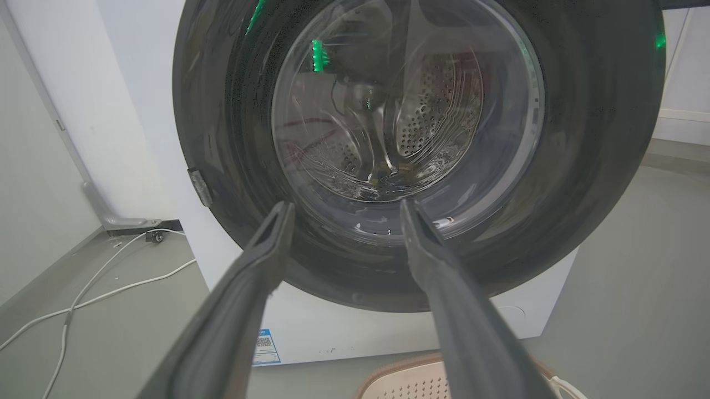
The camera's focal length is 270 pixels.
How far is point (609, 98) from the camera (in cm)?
25.2
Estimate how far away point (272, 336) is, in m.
0.503
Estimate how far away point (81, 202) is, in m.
0.945
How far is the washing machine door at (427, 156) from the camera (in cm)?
28.6
